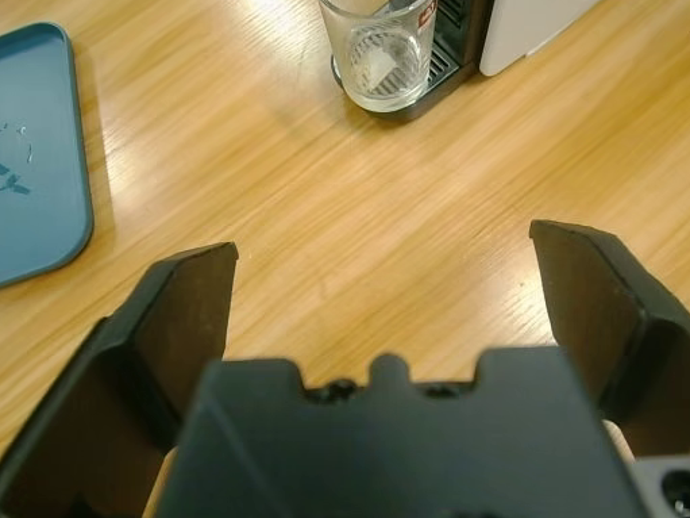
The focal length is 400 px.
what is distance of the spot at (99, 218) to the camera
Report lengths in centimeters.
33.3 centimeters.
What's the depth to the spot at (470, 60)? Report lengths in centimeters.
29.9 centimeters.
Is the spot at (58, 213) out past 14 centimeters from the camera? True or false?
True.
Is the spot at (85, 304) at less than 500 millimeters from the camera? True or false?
True.
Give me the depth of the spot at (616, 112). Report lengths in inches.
11.8 inches.
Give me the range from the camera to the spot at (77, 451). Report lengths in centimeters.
6.7 centimeters.
